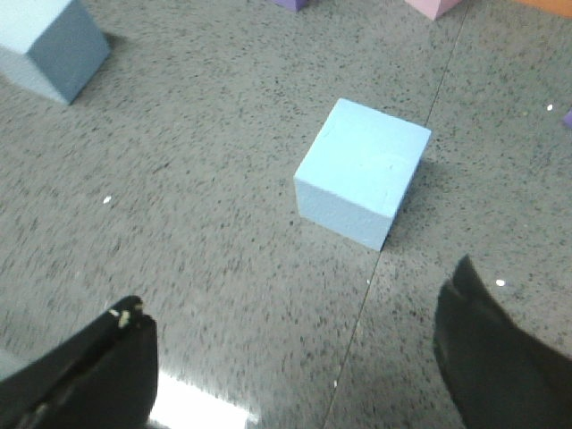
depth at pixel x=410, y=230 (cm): 29.0
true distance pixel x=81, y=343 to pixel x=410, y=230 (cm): 23.7
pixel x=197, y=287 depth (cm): 28.5
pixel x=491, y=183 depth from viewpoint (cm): 29.9
